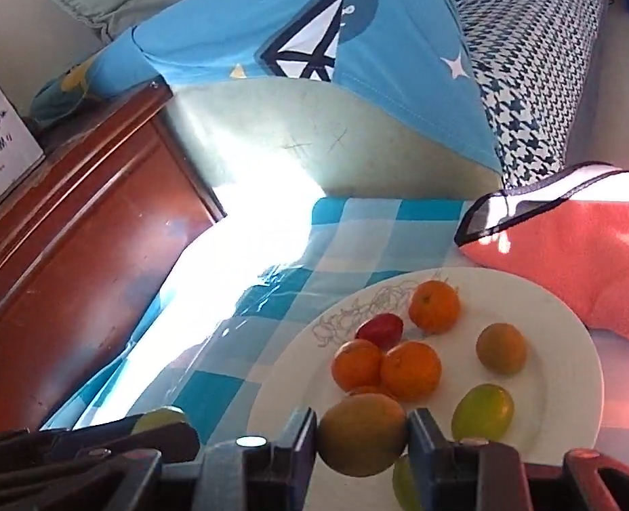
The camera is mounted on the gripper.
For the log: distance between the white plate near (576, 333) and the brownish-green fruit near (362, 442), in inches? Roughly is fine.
approximately 7 inches

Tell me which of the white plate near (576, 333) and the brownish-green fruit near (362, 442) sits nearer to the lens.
the brownish-green fruit

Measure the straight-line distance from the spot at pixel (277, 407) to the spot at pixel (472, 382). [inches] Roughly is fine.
approximately 5 inches

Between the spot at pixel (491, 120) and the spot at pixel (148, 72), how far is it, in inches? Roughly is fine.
approximately 14 inches

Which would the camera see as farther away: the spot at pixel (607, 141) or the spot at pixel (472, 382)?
the spot at pixel (607, 141)

